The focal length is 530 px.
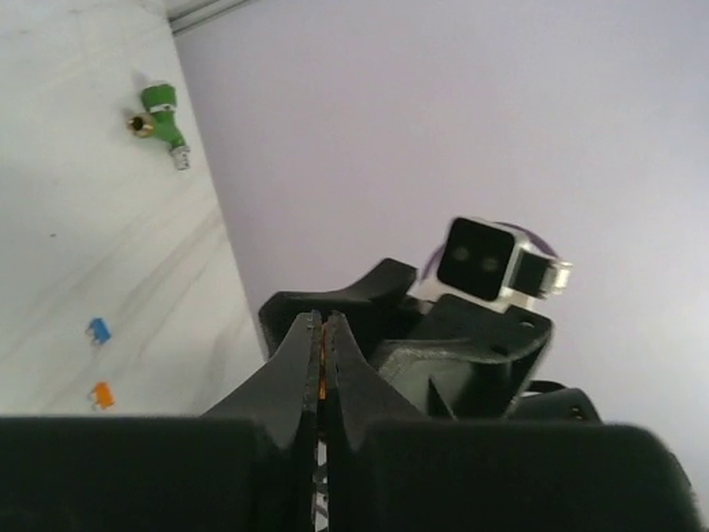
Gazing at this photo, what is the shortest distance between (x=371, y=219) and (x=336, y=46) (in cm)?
26.7

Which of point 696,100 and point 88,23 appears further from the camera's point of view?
point 696,100

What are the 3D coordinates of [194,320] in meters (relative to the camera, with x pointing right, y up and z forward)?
(-0.177, -0.060, 0.577)

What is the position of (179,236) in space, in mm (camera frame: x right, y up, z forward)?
(-203, 35, 601)

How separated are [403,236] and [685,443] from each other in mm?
487

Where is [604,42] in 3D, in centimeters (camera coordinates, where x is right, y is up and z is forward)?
(34.1, 30.6, 73.5)

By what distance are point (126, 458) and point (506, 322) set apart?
234mm

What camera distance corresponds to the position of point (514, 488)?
3.2 cm

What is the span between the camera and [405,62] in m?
0.78

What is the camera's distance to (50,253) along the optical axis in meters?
0.38

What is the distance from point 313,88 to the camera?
0.80 m

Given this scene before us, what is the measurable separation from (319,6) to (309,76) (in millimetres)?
107

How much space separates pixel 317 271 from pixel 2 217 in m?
0.49

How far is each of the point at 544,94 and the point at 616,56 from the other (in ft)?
0.34

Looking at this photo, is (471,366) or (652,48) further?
(652,48)

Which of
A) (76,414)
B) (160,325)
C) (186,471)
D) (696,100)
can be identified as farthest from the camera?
(696,100)

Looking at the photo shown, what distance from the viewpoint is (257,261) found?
811 millimetres

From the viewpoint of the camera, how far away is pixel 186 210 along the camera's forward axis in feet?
2.11

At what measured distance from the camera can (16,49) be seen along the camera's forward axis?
1.352 ft

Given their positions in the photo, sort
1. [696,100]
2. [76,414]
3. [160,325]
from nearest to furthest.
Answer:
1. [76,414]
2. [160,325]
3. [696,100]

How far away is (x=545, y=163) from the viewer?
2.482ft

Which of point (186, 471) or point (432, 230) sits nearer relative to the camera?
point (186, 471)

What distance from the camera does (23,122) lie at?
0.40 meters
